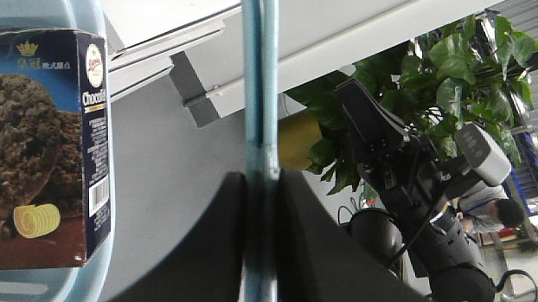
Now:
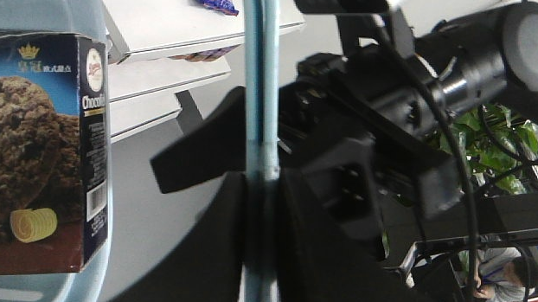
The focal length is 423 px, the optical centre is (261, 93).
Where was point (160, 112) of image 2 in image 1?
[154, 70]
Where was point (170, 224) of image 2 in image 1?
[166, 181]
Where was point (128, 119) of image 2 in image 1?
[118, 82]
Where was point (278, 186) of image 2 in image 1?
on the gripper
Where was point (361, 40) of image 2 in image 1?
moved
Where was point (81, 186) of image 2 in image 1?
moved
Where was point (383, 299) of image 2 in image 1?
on the gripper
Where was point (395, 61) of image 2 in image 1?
moved
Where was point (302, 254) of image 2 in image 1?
on the gripper
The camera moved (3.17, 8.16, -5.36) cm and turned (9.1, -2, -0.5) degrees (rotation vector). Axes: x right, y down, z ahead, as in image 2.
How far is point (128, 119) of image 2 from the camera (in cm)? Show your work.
Same point in image 1: (118, 82)
Lens distortion: small
Corrected for the turn = (118, 82) rotated by (-9.1, 2, 0.5) degrees = (133, 148)
Shift in y = 148 - 119 = 29 px
Pixels from centre = 148 - 93 = 55 px
Depth = (focal length * move down - pixels from centre * move ahead) / shift = (423 * 8.16 - 55 * (-5.36)) / 29 = (3451.68 - (-294.8)) / 29 = 3746.48 / 29 = 129.2 cm
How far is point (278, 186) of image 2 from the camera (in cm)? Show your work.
Same point in image 1: it moves with the camera, so can't triangulate
Depth ≈ 10.4 cm
